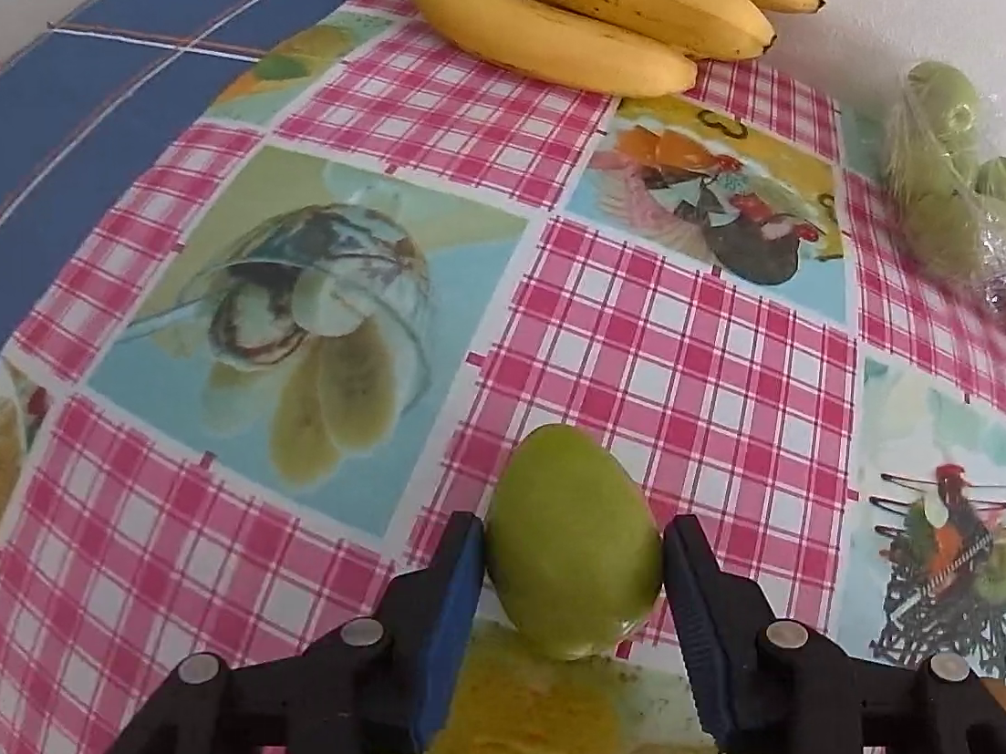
Range to the green fruit at <575, 566>?
The green fruit at <575, 566> sits about 0.110 meters away.
Not the length, the width: how wide is the green fruit at <575, 566>?
That'd be about 0.045 meters.
